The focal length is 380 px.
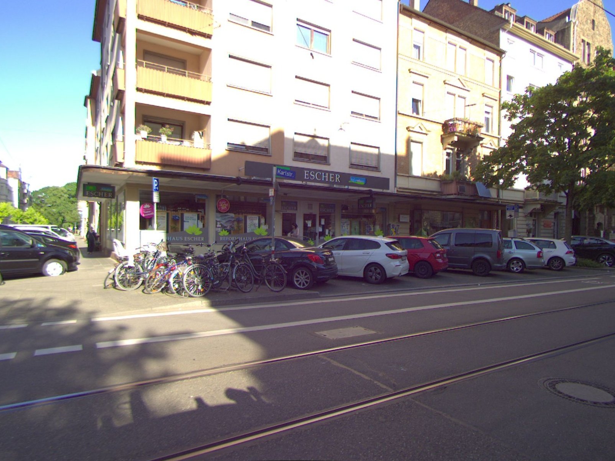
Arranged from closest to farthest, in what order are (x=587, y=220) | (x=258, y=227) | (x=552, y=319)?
(x=552, y=319), (x=258, y=227), (x=587, y=220)

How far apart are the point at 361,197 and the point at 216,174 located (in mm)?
8736

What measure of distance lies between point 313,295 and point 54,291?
5995 mm

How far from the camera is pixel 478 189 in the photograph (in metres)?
25.3

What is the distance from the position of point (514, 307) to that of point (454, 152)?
20937 millimetres

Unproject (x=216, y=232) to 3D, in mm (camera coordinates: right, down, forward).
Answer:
(-4098, 69, 16977)

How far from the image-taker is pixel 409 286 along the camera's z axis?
11.3 metres

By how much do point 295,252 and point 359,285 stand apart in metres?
2.10

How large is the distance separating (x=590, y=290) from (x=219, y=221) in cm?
1382

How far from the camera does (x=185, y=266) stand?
8472 millimetres

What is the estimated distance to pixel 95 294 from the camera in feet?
27.3

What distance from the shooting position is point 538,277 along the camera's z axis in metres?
14.7

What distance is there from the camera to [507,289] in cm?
1077

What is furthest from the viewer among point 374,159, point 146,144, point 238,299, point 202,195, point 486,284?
point 374,159

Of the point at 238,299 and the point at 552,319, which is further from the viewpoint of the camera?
the point at 238,299

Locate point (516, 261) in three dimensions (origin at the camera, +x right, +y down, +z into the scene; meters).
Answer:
(9.03, 1.27, 16.61)

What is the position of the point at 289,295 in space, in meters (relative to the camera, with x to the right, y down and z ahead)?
(-0.44, 1.50, 9.05)

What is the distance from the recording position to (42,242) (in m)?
12.2

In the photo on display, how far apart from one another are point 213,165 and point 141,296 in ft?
31.1

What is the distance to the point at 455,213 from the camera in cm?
2707

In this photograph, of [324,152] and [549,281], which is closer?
[549,281]

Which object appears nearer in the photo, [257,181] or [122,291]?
[122,291]

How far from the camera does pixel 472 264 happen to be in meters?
15.2
